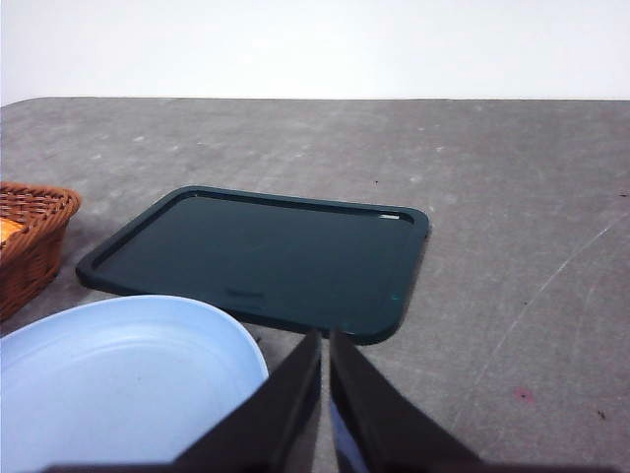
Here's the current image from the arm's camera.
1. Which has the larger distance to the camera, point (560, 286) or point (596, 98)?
point (596, 98)
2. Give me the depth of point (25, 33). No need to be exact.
about 86 cm
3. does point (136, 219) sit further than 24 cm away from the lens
yes
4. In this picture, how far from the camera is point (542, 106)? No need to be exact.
about 62 cm
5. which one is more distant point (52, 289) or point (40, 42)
point (40, 42)
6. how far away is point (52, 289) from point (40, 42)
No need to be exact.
about 73 cm
